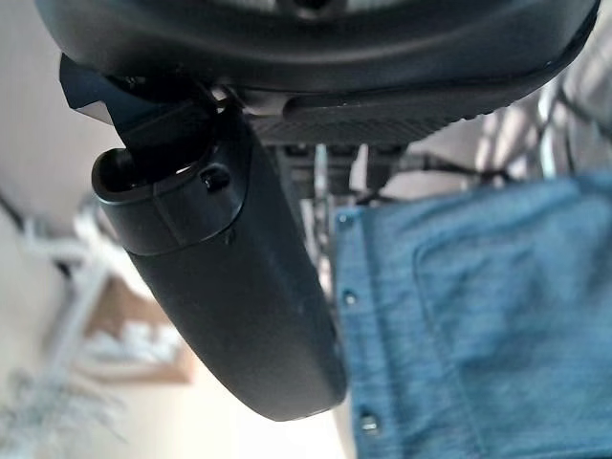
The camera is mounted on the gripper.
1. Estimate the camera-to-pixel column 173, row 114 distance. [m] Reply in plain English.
Maybe 0.063 m.
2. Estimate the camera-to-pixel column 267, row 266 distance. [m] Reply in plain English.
Maybe 0.081 m.
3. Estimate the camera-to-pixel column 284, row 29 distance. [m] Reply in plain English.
Maybe 0.048 m.
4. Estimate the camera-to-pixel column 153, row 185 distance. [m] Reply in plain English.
Maybe 0.066 m.
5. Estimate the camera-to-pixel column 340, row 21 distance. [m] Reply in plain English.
Maybe 0.047 m.
